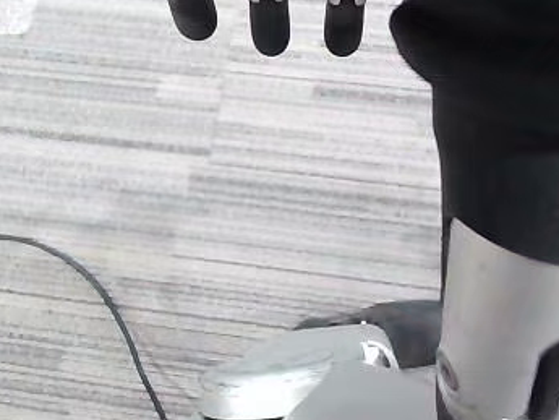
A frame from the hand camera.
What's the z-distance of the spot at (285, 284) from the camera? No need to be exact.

The spot at (285, 284) sits about 51 cm away.

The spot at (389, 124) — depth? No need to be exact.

Roughly 54 cm from the viewpoint.

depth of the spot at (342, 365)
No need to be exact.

Around 28 cm.

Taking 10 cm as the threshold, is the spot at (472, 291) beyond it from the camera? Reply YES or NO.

NO

